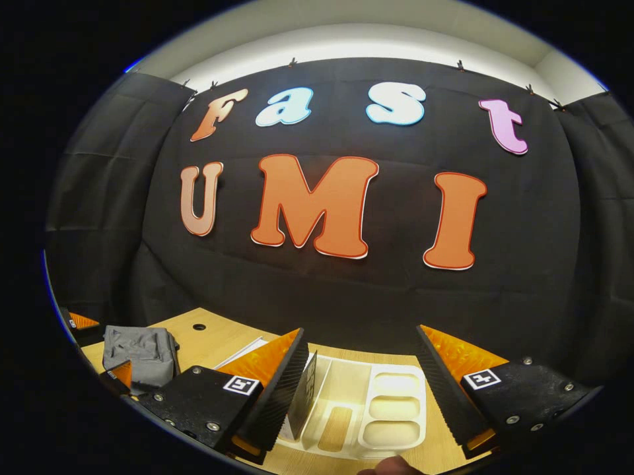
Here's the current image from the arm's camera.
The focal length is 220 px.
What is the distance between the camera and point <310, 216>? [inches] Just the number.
23.3
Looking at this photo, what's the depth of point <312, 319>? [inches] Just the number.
25.7
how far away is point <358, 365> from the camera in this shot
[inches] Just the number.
13.0
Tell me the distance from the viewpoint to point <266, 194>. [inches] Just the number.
24.8
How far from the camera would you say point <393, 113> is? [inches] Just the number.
19.8
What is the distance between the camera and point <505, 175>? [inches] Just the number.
16.4
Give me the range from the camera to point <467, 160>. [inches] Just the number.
17.8
